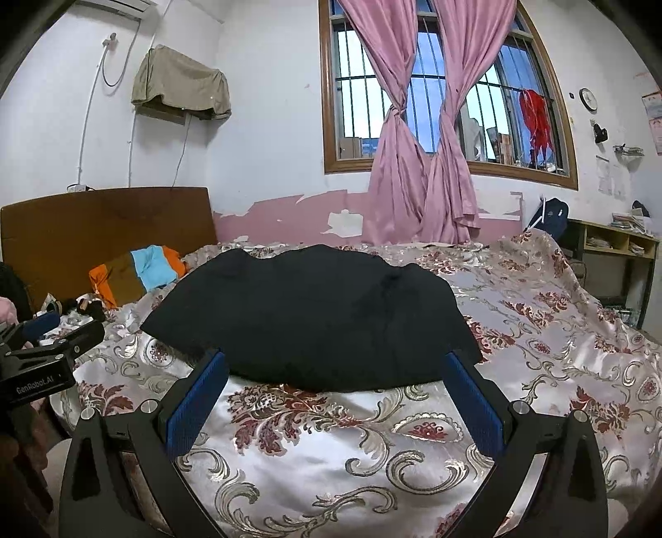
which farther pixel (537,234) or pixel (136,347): pixel (537,234)
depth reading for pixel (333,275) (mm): 427
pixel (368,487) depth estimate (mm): 171
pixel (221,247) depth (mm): 1535
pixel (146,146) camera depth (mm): 1102
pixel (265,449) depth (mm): 228
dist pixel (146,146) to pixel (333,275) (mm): 1558
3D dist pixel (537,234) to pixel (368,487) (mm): 1349
